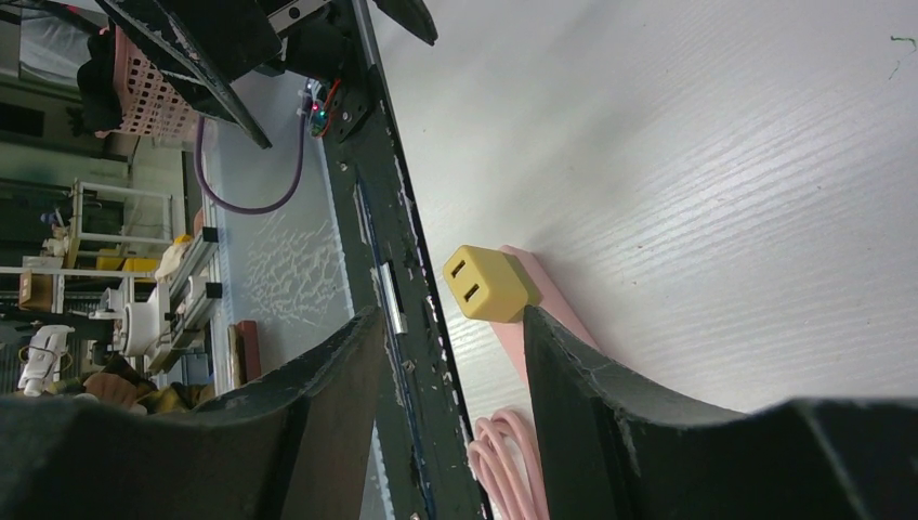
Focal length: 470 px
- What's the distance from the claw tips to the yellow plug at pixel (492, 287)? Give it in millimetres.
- approx. 105 millimetres
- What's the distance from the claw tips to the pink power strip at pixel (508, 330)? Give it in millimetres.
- approx. 148 millimetres
